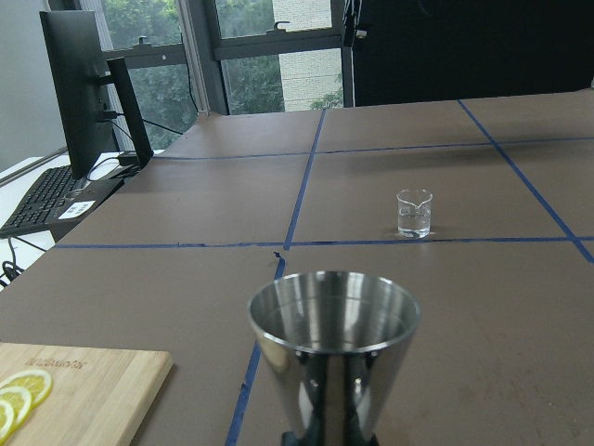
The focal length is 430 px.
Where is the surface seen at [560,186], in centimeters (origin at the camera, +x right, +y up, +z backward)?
(44.3, 6.6, -72.7)

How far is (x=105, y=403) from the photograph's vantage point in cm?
39.8

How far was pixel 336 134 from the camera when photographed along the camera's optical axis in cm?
111.0

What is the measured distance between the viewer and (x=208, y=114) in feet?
4.47

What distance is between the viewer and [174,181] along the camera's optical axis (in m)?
0.93

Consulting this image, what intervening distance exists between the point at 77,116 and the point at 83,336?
0.55 meters

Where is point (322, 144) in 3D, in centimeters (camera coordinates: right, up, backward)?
(6.1, 19.8, -105.3)

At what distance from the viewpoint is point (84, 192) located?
101.4 centimetres

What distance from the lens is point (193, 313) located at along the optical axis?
1.740 feet

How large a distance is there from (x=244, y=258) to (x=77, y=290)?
23.4 cm

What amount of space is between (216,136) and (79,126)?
0.39 meters

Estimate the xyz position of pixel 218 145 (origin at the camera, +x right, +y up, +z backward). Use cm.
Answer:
(-20.7, 21.0, -113.3)

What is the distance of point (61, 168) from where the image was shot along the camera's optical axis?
1347 mm

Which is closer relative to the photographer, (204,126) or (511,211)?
(511,211)

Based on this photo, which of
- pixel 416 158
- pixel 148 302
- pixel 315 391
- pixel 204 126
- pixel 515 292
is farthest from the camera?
pixel 204 126

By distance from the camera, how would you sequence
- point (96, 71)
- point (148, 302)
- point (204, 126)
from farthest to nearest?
point (204, 126) > point (96, 71) > point (148, 302)

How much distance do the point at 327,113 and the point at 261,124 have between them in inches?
7.95

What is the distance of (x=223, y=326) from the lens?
19.86 inches

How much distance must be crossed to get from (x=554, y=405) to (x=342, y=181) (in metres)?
0.55

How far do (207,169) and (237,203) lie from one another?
0.22 m

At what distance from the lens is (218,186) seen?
2.885 ft

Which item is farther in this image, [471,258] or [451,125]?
[451,125]
